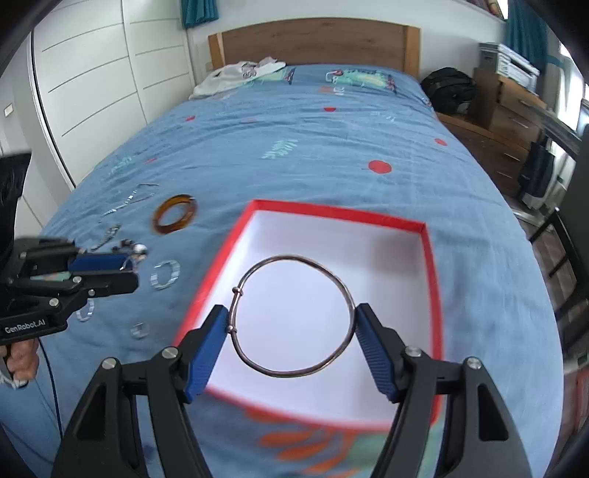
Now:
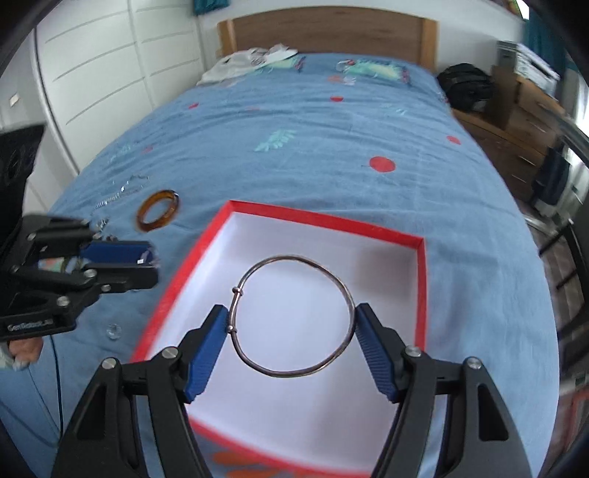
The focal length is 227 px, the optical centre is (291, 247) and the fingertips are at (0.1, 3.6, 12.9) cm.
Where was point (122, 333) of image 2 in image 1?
[150, 330]
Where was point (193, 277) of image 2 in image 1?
[225, 271]
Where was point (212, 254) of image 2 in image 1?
[241, 248]
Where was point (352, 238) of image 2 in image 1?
[363, 227]
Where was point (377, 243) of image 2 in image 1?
[385, 230]
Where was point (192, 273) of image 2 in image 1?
[224, 267]
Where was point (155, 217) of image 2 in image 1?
[173, 220]
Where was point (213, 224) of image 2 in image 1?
[240, 221]
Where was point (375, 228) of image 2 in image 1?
[383, 217]
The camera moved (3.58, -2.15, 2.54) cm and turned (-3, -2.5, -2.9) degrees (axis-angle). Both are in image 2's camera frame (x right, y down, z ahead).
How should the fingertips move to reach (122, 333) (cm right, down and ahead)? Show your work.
Same point in image 1: (150, 330)
Lens distortion: too large to triangulate
Depth by eye ≈ 18.0 cm
Right of the camera ≈ -18.1 cm
Down from the camera ≈ 9.2 cm
Offset = (right, down, depth) − fingertips = (-18.1, 9.2, 18.0) − (0.1, 3.6, 12.9) = (-18.2, 5.6, 5.1) cm
Would the fingertips close on that exact spot? no
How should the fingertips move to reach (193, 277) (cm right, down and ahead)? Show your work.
Same point in image 1: (225, 271)
Lens distortion: too large to triangulate
Depth by eye ≈ 19.9 cm
Right of the camera ≈ -9.3 cm
Down from the camera ≈ 2.9 cm
Offset = (right, down, depth) − fingertips = (-9.3, 2.9, 19.9) − (0.1, 3.6, 12.9) = (-9.4, -0.7, 7.0) cm
Would the fingertips close on that exact spot? no
